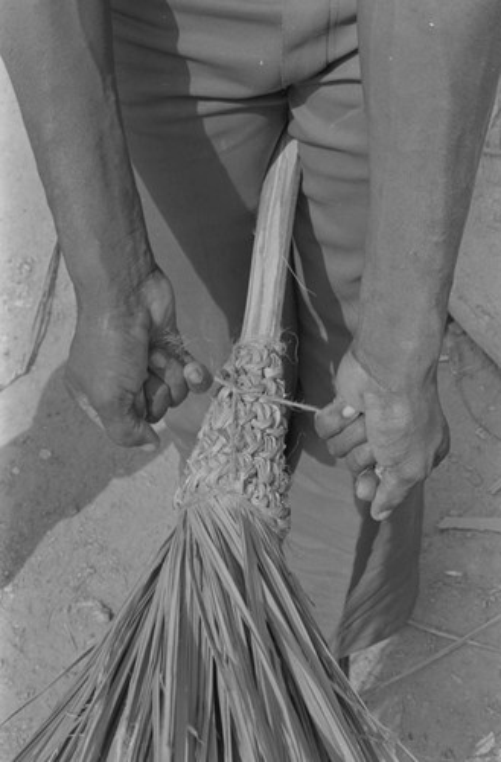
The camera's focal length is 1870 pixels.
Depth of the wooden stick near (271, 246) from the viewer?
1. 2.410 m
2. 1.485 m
2
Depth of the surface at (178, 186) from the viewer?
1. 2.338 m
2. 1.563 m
2
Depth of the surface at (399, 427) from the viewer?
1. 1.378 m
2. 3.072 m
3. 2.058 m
1
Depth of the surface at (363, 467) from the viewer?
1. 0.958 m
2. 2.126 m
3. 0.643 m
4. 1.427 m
4
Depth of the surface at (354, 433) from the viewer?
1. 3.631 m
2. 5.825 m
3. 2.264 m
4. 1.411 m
4
